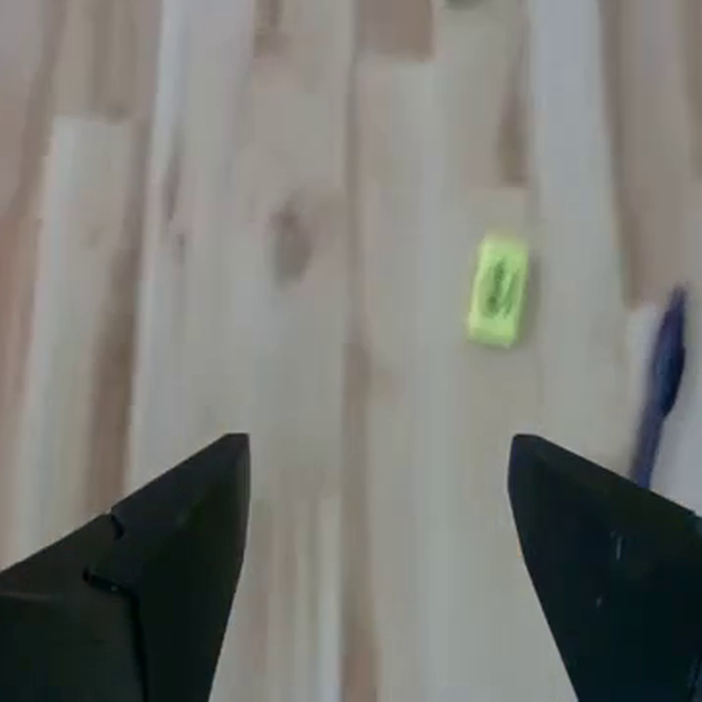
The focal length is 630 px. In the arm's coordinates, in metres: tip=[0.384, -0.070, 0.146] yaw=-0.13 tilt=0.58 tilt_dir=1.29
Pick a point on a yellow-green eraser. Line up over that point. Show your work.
Yellow-green eraser: pixel (500, 289)
Going straight down, the gripper lands at: (322, 488)
Error right in the image ≈ 0.080 m
Error up in the image ≈ 0.088 m
Image right, in the arm's axes = (cos(yaw), sin(yaw)) = (cos(-0.13), sin(-0.13)) = (0.992, -0.130)
Image up, in the arm's axes = (-sin(yaw), cos(yaw)) = (0.130, 0.992)
Move = error right * image right + error up * image up = 0.080 * (0.992, -0.130) + 0.088 * (0.130, 0.992) = (0.091, 0.077) m
Goal = tip + move = (0.384, -0.070) + (0.091, 0.077) = (0.475, 0.007) m
Distance to move = sqrt(0.091^2 + 0.077^2) = 0.119 m
Lined up before the move (within 0.02 m)? 0.119 >= 0.02, so no
